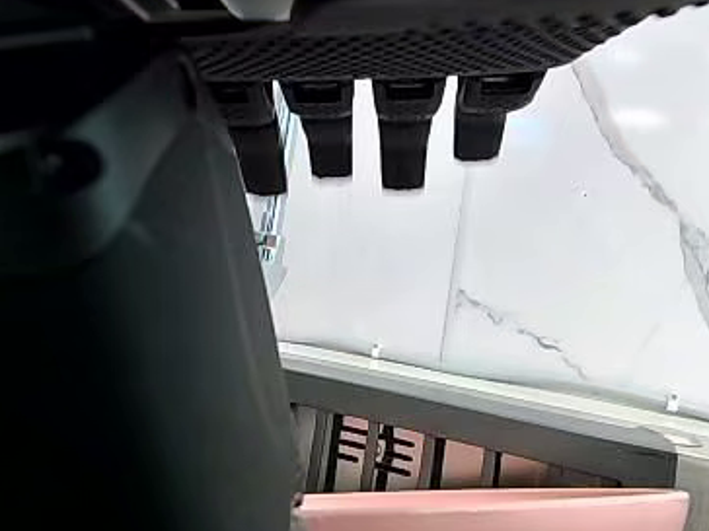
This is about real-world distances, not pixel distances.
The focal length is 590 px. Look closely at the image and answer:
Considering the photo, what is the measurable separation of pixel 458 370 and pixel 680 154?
0.732 ft

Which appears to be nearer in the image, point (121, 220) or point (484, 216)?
point (121, 220)

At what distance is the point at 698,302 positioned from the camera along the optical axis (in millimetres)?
401

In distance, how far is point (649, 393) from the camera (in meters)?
0.41

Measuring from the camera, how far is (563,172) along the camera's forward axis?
1.443 ft

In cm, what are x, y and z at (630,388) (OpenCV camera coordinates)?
(19.0, 8.4, 40.9)

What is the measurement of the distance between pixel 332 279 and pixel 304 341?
0.06 metres

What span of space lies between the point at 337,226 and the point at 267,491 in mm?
435

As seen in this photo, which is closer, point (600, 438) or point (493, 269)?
point (600, 438)

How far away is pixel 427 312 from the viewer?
18.27 inches

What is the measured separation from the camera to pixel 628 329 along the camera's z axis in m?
0.41

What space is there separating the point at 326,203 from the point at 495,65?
1.391ft

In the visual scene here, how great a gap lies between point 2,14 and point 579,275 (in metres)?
0.43

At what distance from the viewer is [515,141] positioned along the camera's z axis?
0.46 m

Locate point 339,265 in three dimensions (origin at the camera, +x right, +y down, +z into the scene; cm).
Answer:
(-1.2, 0.0, 49.4)

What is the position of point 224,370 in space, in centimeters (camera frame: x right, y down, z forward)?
(-1.3, 1.0, 5.9)

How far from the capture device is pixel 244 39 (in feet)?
0.21

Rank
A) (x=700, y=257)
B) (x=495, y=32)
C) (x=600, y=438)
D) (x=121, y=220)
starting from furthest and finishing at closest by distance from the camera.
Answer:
(x=700, y=257), (x=600, y=438), (x=495, y=32), (x=121, y=220)

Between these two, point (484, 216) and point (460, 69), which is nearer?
point (460, 69)

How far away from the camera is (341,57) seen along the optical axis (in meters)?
0.08

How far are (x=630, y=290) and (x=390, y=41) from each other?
395 millimetres

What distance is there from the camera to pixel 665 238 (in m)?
0.41

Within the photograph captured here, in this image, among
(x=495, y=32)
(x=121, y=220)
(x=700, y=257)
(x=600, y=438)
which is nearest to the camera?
(x=121, y=220)
